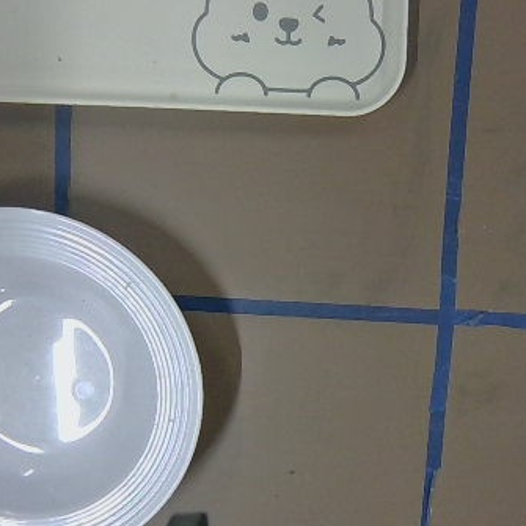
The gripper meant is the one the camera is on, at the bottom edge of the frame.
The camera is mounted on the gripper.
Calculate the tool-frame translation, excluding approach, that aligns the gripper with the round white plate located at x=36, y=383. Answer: The alignment correction needed for the round white plate located at x=36, y=383 in the end effector's frame is 22.9 centimeters left and 5.4 centimeters down.
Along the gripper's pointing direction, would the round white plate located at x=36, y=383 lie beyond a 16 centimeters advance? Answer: Yes
